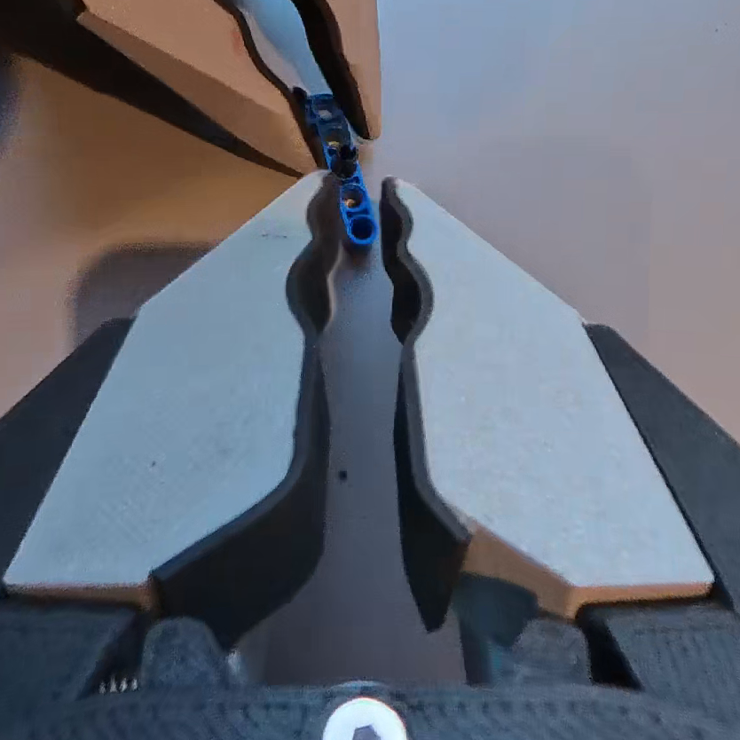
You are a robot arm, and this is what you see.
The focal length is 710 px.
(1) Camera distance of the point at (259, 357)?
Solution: about 9.1 cm
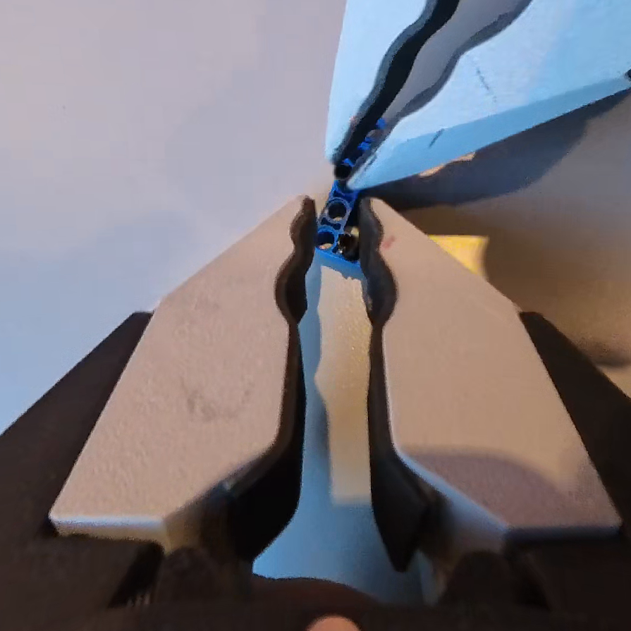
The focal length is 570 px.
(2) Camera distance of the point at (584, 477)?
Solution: about 7.0 cm
